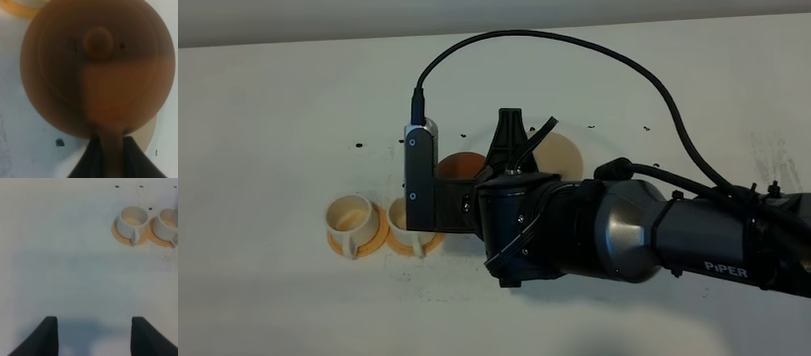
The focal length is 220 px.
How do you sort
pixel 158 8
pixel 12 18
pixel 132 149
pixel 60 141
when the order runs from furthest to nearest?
pixel 158 8 > pixel 60 141 > pixel 12 18 > pixel 132 149

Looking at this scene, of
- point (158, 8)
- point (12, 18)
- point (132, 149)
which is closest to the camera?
point (132, 149)

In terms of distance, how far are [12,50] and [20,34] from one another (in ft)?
0.046

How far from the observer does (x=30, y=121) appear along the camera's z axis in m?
0.189

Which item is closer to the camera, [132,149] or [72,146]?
[132,149]

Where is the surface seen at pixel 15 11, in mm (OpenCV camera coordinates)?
(-53, -56, 167)

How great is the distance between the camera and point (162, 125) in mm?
316

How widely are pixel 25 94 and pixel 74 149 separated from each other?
7.8 cm

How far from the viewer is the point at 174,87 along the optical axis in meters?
0.323

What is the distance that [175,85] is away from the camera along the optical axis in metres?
0.324

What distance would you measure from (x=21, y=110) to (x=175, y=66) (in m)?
0.226

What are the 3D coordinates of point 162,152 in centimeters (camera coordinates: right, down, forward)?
(10.9, 9.4, 32.7)

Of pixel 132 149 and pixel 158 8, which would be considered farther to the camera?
pixel 158 8

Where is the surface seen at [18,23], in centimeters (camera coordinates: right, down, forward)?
(-5.3, -4.9, 17.2)

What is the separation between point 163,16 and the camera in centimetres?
28.2

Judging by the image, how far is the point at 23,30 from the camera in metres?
0.176

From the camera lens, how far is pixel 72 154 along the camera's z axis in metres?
0.222

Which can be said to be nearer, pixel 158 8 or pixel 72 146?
pixel 72 146

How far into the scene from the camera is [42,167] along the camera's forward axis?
203 millimetres

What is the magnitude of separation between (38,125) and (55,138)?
0.074 ft

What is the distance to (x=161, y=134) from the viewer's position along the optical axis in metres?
0.317
